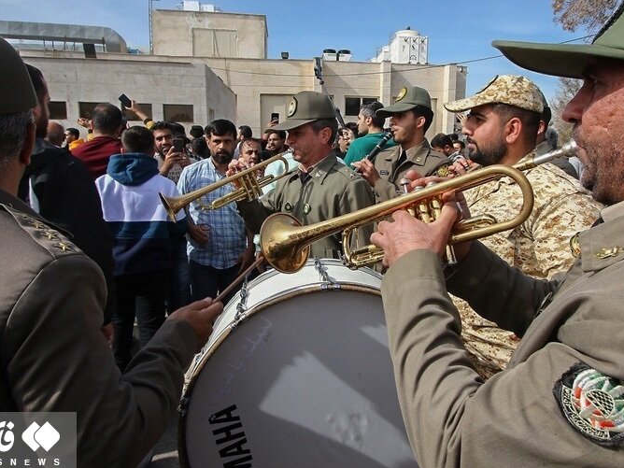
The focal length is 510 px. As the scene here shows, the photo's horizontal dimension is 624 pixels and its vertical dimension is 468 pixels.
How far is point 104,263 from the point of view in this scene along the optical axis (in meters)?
3.61

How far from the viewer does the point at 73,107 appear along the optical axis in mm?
24740

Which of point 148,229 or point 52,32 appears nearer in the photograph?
point 148,229

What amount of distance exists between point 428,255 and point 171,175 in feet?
21.4

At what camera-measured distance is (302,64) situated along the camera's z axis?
38.5 metres

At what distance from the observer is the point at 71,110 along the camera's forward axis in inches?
972

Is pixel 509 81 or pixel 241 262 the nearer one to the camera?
pixel 509 81

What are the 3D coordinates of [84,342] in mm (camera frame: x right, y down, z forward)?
(-570, 274, 1376)

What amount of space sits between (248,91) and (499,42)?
39.2 meters

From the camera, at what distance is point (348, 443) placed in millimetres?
2285

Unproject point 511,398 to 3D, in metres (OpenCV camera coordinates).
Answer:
(0.41, 0.34, 1.02)

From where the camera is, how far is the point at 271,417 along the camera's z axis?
227 centimetres

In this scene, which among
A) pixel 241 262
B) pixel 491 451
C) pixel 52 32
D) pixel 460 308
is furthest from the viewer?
pixel 52 32

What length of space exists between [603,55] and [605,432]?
839 mm

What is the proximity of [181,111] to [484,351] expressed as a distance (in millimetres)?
25295

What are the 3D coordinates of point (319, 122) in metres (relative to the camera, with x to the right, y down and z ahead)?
(0.08, -0.97, 4.41)

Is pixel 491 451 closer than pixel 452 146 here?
Yes

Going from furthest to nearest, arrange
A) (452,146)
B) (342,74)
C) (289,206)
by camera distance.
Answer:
(342,74), (452,146), (289,206)

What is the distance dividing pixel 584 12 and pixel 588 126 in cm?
1751

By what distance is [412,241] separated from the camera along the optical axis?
1.49m

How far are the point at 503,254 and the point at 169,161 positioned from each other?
507cm

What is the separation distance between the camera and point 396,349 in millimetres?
1278

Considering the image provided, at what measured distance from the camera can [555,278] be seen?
6.02 feet
